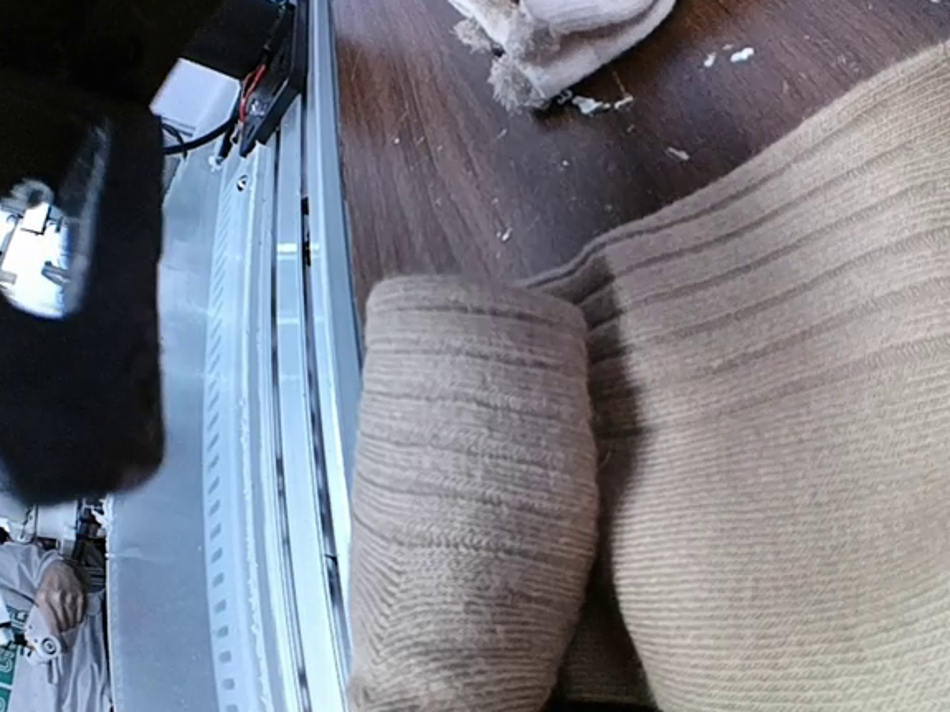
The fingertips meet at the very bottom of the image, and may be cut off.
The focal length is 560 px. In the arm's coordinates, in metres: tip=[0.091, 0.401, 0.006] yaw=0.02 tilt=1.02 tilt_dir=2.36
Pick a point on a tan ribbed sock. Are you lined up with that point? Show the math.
Tan ribbed sock: at (475, 503)
Going straight down, the gripper lands at: (484, 681)
Gap right in the picture ≈ 0.029 m
Gap up in the picture ≈ 0.032 m
Picture right, in the arm's axes = (cos(yaw), sin(yaw)) = (cos(0.02), sin(0.02)) = (1.000, 0.020)
Picture up, in the arm's axes = (-sin(yaw), cos(yaw)) = (-0.020, 1.000)
Move = gap right * picture right + gap up * picture up = 0.029 * (1.000, 0.020) + 0.032 * (-0.020, 1.000) = (0.028, 0.033) m
Target = tip + move = (0.091, 0.401) + (0.028, 0.033) = (0.119, 0.434) m
Distance to move = sqrt(0.028^2 + 0.033^2) = 0.043 m
Lined up (within 0.02 m)? 0.043 >= 0.02, so no
